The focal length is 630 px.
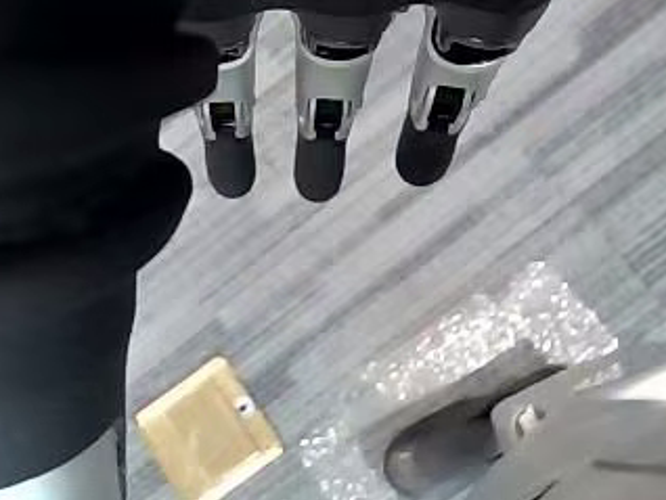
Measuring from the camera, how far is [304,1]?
68 millimetres

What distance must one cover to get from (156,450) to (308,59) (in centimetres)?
57.8

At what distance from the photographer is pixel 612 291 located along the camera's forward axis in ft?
1.99

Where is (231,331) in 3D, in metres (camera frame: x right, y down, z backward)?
(-0.101, 0.082, -0.630)

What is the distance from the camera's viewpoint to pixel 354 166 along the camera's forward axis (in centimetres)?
64.7

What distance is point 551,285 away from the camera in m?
0.61

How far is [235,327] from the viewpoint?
63.0 cm

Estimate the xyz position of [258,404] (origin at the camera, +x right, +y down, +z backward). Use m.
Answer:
(-0.073, 0.152, -0.617)

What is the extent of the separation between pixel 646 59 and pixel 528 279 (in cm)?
24.6

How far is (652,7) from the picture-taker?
2.109 ft

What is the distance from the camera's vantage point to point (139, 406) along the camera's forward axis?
63.4cm

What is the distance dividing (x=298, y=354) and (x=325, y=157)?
1.509ft

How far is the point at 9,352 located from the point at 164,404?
60.8 cm

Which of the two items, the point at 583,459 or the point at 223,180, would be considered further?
the point at 583,459

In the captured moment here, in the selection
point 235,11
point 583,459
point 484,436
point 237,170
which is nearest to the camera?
point 235,11

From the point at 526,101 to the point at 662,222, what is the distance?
0.17 meters

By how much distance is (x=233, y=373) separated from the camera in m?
0.62

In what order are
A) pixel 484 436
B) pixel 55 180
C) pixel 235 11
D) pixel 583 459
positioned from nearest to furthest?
1. pixel 55 180
2. pixel 235 11
3. pixel 583 459
4. pixel 484 436

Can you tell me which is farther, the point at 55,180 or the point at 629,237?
the point at 629,237

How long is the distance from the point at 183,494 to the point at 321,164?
1.722 feet

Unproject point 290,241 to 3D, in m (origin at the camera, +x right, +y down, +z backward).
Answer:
(-0.044, -0.008, -0.640)

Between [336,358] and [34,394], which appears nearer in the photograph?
[34,394]

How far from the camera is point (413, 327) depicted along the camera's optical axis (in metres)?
0.62
